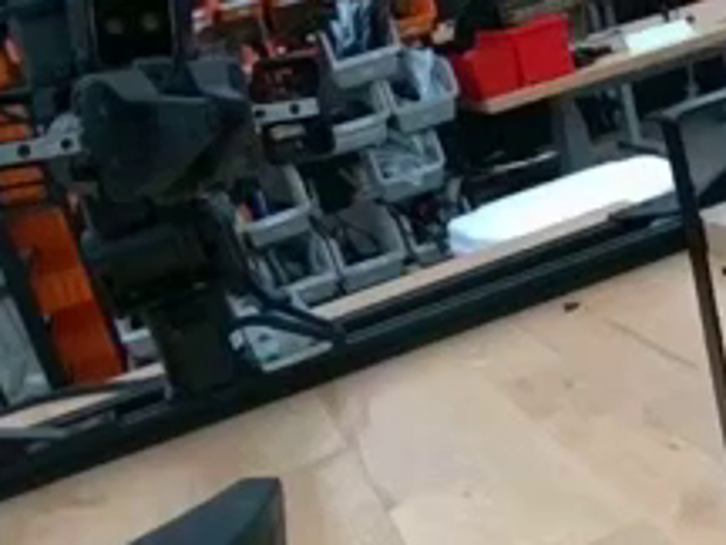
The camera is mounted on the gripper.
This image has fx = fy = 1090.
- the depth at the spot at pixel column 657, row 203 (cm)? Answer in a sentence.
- The distance from the camera to the spot at pixel column 657, row 203 is 82.2 centimeters.
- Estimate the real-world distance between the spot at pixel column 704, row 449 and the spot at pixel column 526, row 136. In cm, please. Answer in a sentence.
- The segment joining the spot at pixel column 704, row 449 and the spot at pixel column 526, row 136 has a length of 215.8 centimeters.
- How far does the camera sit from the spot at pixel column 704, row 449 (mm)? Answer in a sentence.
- The distance from the camera to the spot at pixel column 704, row 449 is 488 millimeters.
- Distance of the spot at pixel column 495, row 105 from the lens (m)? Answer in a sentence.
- The spot at pixel column 495, row 105 appears at a camera distance of 2.328 meters.
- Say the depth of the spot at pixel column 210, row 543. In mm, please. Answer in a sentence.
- From the lens, the spot at pixel column 210, row 543 is about 88 millimeters away.
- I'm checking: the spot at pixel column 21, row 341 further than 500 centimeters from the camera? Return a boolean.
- false
